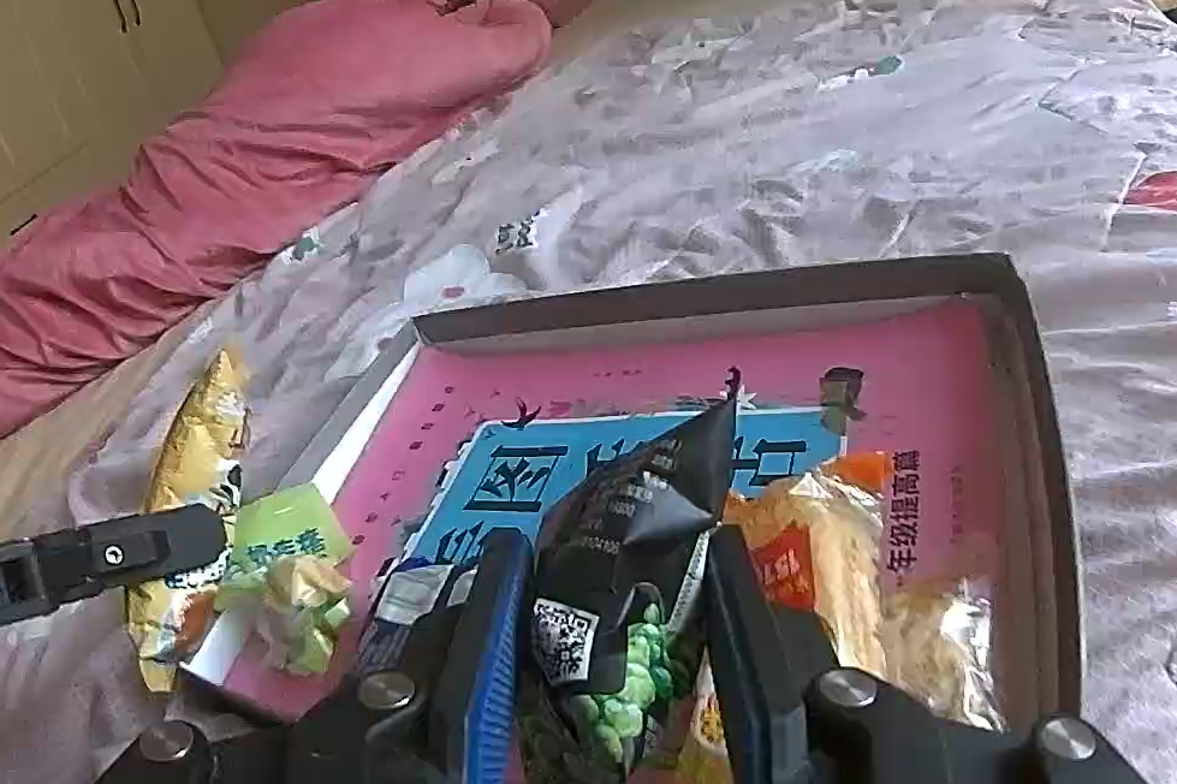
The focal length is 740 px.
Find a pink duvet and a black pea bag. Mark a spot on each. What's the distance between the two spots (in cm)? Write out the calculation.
Pink duvet: at (343, 83), depth: about 75.4 cm
Black pea bag: at (617, 621), depth: about 9.9 cm
Gap across the image: about 46.6 cm
Depth gap = 75.4 - 9.9 = 65.5 cm
Distance = sqrt(gap across the image^2 + depth gap^2) = sqrt(46.6^2 + 65.5^2) = 80.4 cm
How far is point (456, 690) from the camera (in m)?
0.080
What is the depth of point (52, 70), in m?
1.826
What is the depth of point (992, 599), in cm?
18.6
